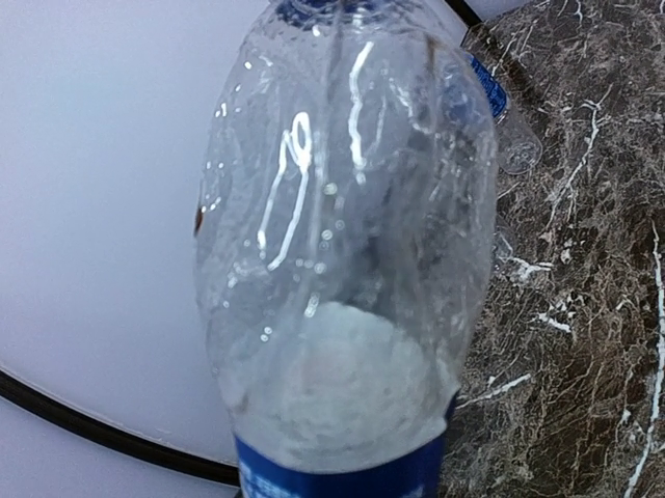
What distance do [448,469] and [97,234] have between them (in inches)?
21.82

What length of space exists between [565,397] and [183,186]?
0.559 m

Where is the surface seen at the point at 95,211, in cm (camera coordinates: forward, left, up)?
(46.6, 34.9, 5.9)

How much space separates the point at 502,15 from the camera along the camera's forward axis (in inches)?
24.55

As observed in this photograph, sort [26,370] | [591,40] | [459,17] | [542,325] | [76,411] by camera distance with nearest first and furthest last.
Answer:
[542,325], [591,40], [26,370], [76,411], [459,17]

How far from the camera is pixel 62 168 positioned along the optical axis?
0.435 m

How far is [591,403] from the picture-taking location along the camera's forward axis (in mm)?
212

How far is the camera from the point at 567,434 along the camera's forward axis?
21.5cm

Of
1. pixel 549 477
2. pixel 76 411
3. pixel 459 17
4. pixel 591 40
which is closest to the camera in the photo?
pixel 549 477

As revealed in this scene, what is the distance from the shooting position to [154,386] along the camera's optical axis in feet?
1.716

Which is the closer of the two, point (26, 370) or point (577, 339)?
point (577, 339)

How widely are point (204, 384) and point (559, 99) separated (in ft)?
2.337

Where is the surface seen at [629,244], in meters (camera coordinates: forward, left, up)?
(0.243, -0.280, 0.005)

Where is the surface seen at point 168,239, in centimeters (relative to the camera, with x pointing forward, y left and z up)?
(52.1, 24.1, 1.7)

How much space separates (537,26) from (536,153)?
34.6 centimetres

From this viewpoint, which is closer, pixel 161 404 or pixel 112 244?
pixel 112 244

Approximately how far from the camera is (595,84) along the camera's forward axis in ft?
1.124

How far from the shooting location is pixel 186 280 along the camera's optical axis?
21.13 inches

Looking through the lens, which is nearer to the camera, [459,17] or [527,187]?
[527,187]

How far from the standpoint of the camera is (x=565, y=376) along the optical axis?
0.801 ft

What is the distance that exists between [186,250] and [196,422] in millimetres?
308

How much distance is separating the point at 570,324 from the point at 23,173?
28.49 inches

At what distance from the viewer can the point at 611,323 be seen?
230mm
